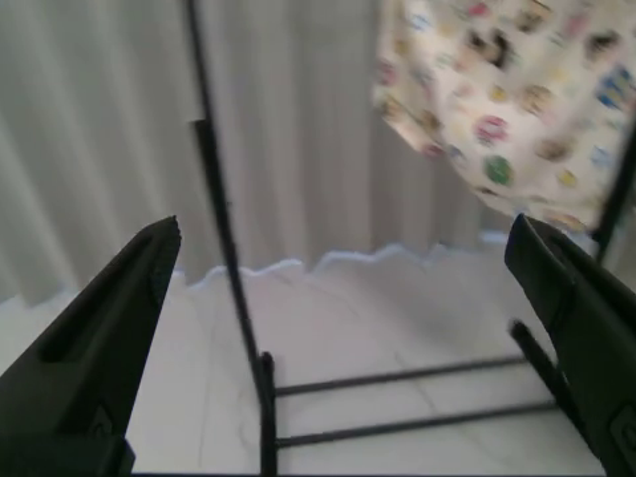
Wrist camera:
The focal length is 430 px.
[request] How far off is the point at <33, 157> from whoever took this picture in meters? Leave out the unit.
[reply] 1.20
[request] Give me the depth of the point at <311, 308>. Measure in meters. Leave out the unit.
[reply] 1.35
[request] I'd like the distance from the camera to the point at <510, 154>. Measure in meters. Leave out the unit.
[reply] 0.63
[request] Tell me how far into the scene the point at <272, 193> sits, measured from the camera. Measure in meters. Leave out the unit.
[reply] 1.41
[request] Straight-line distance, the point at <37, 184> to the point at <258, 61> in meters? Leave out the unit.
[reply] 0.73
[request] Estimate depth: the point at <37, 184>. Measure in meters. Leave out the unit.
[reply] 1.23
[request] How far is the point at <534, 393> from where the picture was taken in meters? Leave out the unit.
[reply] 1.05
